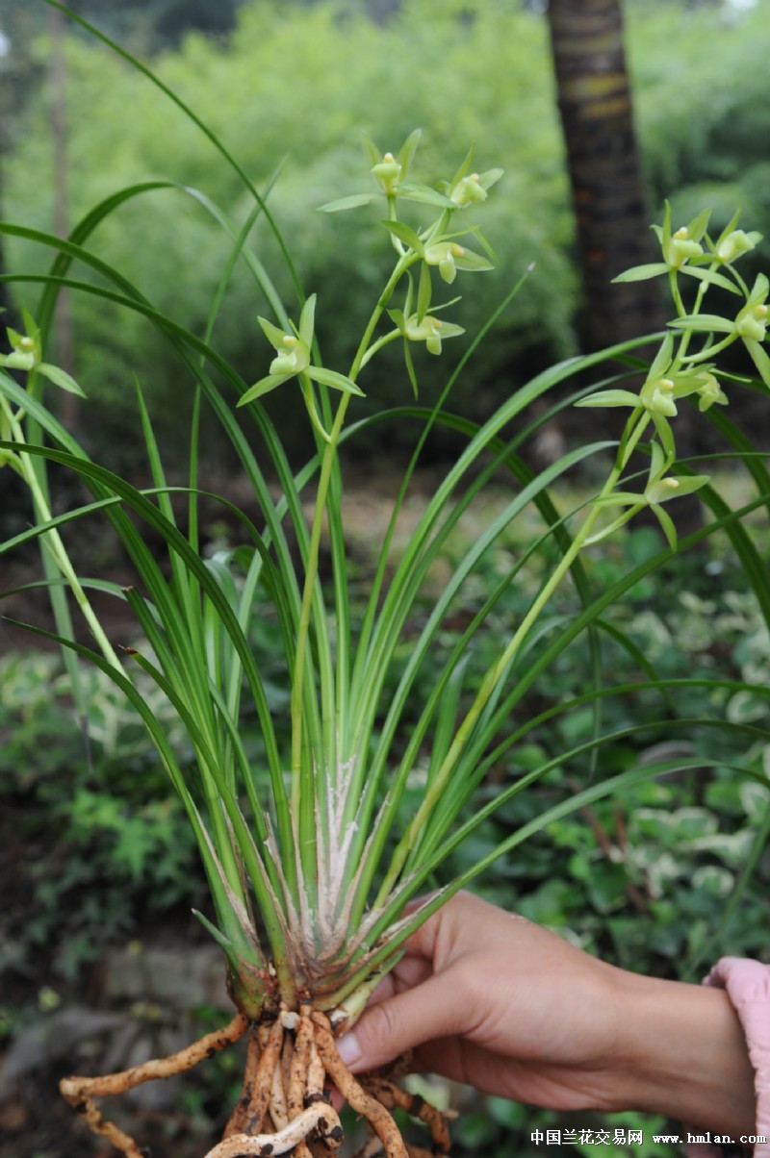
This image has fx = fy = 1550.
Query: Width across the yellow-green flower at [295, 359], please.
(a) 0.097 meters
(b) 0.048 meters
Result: (b) 0.048 meters
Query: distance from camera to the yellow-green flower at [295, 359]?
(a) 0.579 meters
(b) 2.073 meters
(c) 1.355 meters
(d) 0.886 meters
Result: (a) 0.579 meters
